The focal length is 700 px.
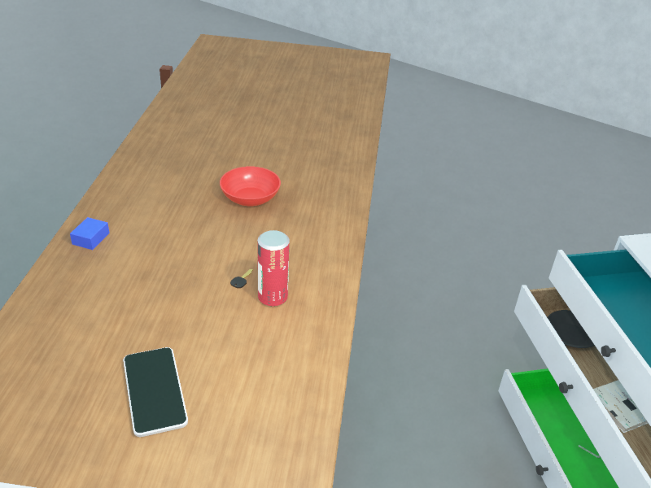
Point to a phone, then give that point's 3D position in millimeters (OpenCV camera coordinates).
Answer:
(155,392), at (-258, 224, 1059)

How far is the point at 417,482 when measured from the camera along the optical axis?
1.909 meters

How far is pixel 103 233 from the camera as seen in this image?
135.2cm

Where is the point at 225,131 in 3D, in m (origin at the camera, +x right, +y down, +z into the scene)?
(-0.245, -0.276, 1.719)

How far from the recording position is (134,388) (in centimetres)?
106.3

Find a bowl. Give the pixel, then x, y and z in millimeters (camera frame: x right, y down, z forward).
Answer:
[250,185], at (-164, -126, 1522)

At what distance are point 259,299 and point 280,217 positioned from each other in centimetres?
26.0

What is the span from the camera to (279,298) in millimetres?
1220

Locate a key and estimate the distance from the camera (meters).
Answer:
(240, 281), 1.278 meters

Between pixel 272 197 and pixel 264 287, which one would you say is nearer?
pixel 264 287

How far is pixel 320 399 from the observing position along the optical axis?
107.5cm

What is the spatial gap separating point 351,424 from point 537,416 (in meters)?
0.560

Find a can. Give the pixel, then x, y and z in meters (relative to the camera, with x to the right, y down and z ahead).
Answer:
(273, 267), at (-0.088, 0.040, 1.174)

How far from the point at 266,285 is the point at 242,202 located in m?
0.287

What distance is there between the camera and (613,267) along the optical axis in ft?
6.257

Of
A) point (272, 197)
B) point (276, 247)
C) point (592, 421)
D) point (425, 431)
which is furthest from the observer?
point (425, 431)

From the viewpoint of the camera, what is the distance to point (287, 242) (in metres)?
1.166

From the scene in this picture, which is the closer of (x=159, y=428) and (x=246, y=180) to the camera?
(x=159, y=428)

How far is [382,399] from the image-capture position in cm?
213.0

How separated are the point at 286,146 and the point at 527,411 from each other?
40.06 inches

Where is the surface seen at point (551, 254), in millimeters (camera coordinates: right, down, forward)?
(886, 43, 2748)
